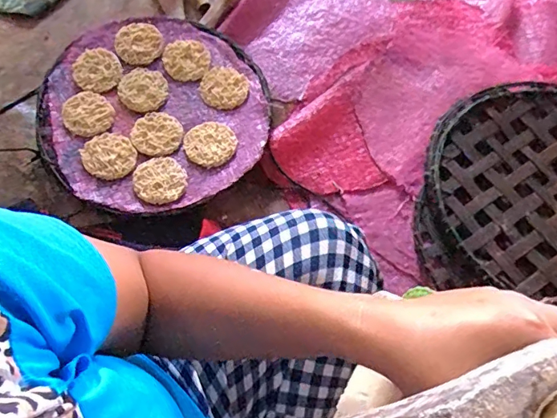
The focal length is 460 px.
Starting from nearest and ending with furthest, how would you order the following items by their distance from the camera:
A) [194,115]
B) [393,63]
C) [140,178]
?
1. [140,178]
2. [194,115]
3. [393,63]

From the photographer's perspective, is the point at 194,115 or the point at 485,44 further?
the point at 485,44

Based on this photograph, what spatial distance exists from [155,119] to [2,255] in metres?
0.535

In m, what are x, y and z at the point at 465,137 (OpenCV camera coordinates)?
(0.277, -0.108, 0.743)

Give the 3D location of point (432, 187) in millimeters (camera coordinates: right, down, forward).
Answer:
(222, -32, 718)

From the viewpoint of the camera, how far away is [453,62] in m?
0.826

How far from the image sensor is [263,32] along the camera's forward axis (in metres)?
0.853

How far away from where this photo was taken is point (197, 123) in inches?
28.64

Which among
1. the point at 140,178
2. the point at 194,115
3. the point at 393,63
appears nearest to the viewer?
the point at 140,178

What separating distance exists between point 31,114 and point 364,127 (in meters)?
0.537

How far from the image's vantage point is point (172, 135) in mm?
700

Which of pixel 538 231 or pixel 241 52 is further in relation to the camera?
pixel 241 52

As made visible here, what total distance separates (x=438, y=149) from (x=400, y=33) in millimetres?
249

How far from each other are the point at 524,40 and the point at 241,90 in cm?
51.2

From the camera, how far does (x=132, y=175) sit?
26.15 inches

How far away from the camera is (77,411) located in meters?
0.206

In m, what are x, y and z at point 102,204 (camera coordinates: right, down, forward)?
(-0.256, -0.006, 0.647)

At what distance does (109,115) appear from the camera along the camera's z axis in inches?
27.60

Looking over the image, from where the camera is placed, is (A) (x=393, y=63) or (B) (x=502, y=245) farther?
(A) (x=393, y=63)

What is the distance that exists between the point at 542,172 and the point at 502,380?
62.3 cm

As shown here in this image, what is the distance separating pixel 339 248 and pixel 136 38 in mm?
512

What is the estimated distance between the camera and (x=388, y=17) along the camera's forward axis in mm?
877

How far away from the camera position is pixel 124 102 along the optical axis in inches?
28.15
